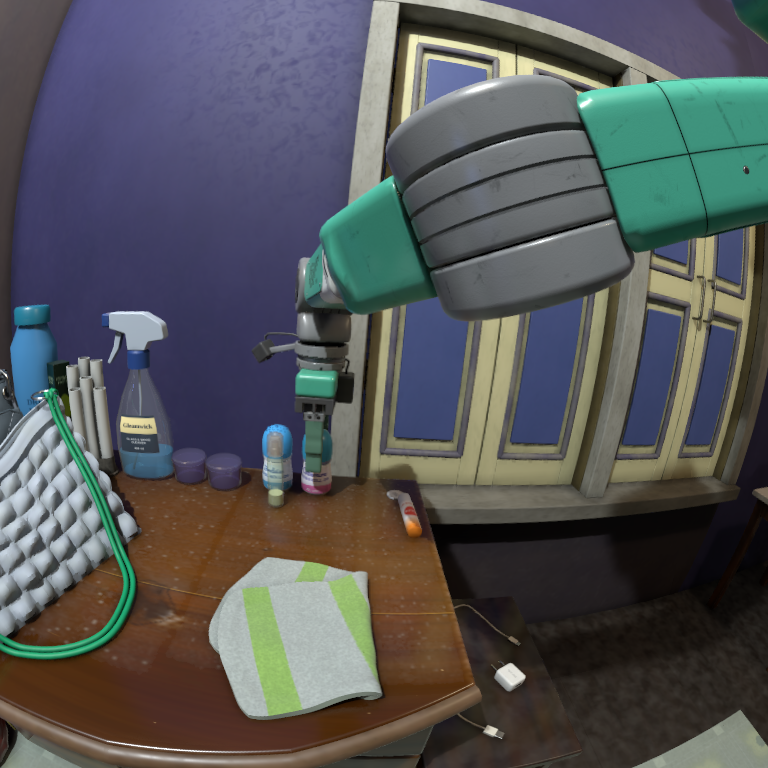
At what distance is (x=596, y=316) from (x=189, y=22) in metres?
1.240

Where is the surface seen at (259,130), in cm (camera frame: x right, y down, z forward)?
(-26.0, -53.0, 68.5)

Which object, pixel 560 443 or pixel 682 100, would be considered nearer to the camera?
pixel 682 100

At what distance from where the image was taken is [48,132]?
2.024 ft

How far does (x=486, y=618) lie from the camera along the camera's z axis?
672mm

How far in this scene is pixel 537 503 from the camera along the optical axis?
870 millimetres

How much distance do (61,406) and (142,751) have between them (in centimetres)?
38.8

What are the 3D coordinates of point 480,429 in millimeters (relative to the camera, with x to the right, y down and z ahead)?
(226, 107, 908)

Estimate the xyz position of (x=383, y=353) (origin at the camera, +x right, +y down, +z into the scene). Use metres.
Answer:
(-0.001, -0.066, 0.852)

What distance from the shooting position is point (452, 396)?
34.90 inches

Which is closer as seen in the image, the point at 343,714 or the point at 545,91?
the point at 545,91

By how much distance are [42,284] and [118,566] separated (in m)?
0.831

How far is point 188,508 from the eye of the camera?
45.8 cm

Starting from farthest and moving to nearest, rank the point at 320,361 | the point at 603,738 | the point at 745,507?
1. the point at 745,507
2. the point at 603,738
3. the point at 320,361

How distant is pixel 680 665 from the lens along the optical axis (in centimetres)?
76.6

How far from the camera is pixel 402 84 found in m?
0.706

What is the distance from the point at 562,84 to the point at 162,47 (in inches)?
40.64

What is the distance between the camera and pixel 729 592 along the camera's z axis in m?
1.031

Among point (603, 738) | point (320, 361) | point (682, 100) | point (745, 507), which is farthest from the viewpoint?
point (745, 507)

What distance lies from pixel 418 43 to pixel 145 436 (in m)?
0.971

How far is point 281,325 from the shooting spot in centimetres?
79.0

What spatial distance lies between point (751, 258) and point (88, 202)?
188.1cm
